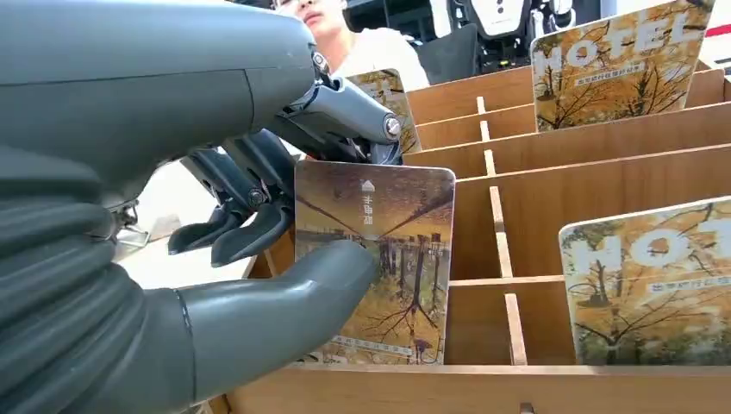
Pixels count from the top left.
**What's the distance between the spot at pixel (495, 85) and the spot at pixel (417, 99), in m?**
~0.061 metres

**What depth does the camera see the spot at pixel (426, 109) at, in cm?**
~30.0 centimetres

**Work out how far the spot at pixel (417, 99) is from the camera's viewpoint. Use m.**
~0.302 metres

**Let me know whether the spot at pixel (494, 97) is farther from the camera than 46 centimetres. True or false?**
False

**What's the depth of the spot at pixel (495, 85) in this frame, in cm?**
~27.9 centimetres

